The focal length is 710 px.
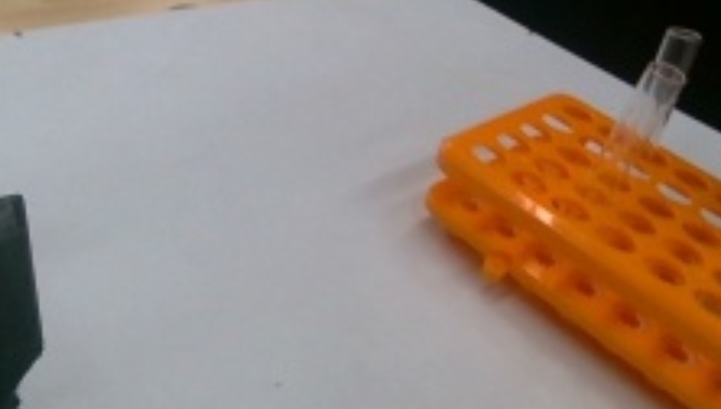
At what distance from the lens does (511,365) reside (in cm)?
30.1

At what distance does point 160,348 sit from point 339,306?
7.9cm

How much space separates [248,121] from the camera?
0.398 meters

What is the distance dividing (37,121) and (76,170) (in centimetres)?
4.4

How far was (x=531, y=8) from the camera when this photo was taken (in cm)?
132.1

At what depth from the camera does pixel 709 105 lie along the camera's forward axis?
1.131 meters

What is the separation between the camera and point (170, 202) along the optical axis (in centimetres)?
32.5

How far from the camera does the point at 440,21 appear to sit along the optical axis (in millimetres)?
588

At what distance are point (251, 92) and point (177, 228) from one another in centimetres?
13.8

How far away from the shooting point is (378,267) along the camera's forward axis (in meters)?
0.328

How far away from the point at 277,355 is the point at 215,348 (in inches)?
0.95

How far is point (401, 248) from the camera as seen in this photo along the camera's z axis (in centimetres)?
34.3

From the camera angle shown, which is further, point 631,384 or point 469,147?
point 469,147

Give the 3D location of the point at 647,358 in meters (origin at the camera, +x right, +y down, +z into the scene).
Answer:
(0.116, 0.063, 0.296)

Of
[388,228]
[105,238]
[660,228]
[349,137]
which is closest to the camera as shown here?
[105,238]

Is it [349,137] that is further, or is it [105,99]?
[349,137]

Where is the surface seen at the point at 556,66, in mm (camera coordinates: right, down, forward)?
(154, -109, 571)

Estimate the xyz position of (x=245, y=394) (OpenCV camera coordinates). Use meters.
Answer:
(-0.042, 0.069, 0.253)

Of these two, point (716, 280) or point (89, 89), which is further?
point (89, 89)

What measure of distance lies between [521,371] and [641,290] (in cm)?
5.8

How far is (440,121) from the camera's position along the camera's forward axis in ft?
1.484

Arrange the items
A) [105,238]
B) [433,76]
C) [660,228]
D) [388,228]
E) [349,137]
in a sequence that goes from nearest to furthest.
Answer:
[105,238], [660,228], [388,228], [349,137], [433,76]

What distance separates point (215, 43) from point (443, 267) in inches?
9.01
